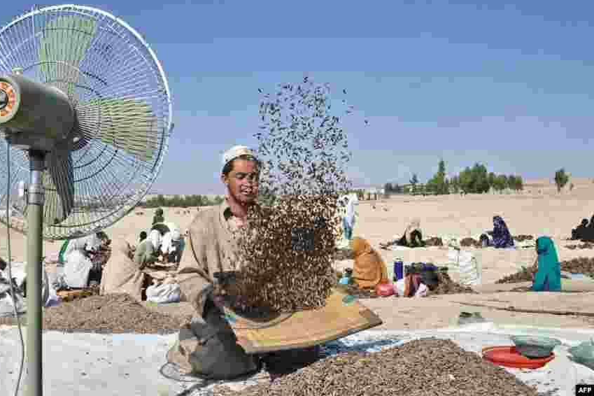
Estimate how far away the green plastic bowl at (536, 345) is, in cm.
418.0
